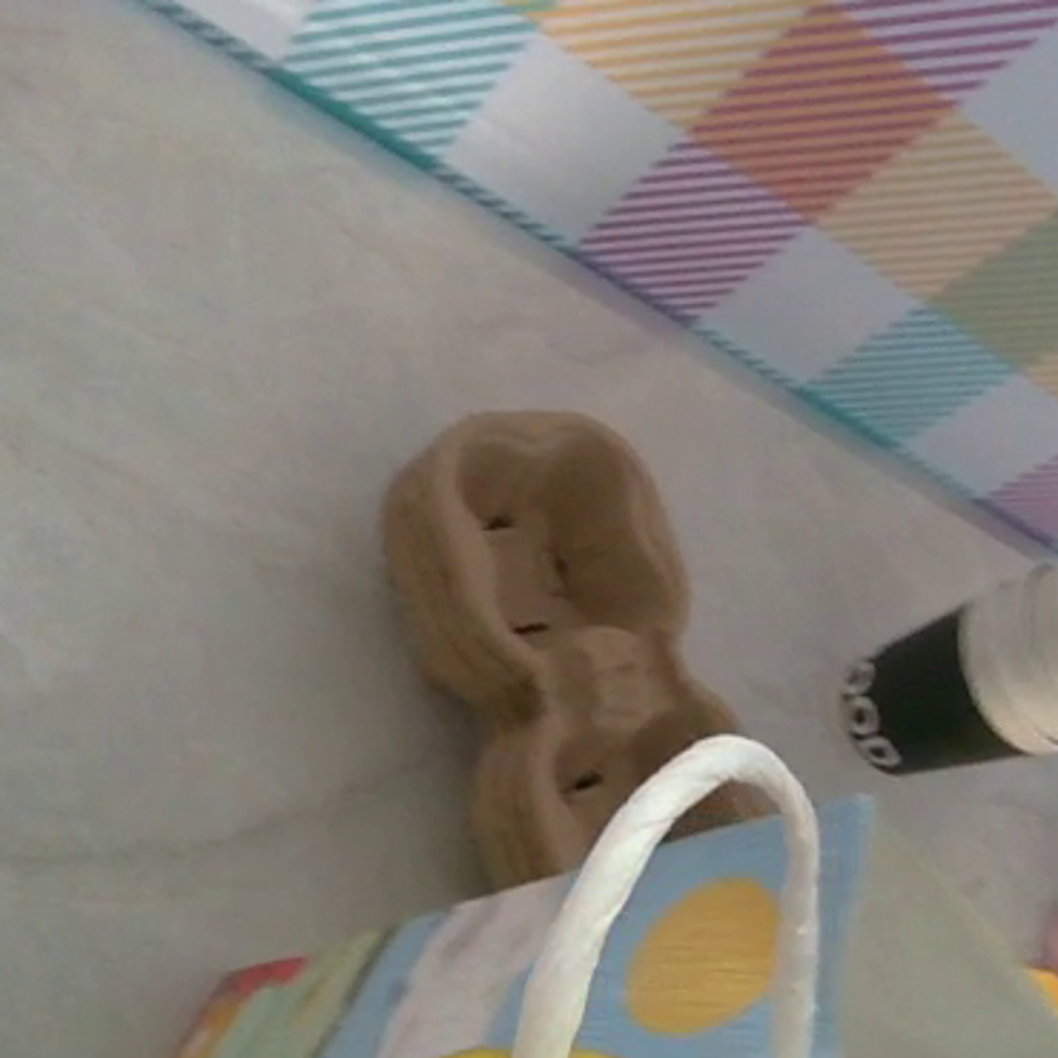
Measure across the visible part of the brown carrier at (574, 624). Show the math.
True size: about 10.9 cm
Edge pixels: (426, 676), (689, 585)
Apparent size = sqrt((689 - 426)^2 + (676 - 585)^2) = 278 px
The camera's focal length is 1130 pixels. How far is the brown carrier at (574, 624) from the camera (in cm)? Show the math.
Distance from the camera = focal length * true size / apparent size = 1130 * 10.9 / 278 = 44.3 cm
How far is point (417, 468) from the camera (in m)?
0.400
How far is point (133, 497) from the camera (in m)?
0.410
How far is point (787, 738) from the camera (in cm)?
57.1
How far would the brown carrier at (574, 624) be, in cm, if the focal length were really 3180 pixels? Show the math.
Distance from the camera = focal length * true size / apparent size = 3180 * 10.9 / 278 = 124.7 cm
